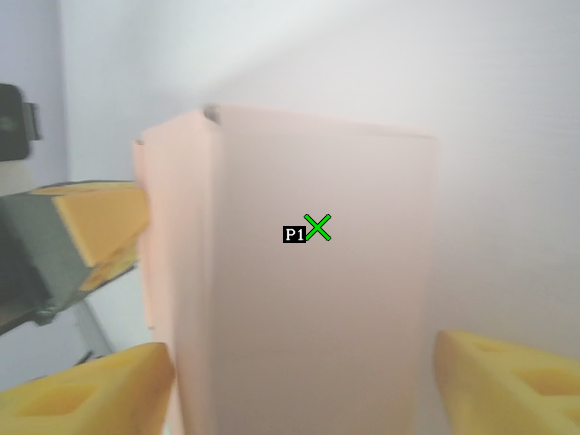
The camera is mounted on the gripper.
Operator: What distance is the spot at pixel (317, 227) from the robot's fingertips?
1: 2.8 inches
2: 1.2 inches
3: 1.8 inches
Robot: 3
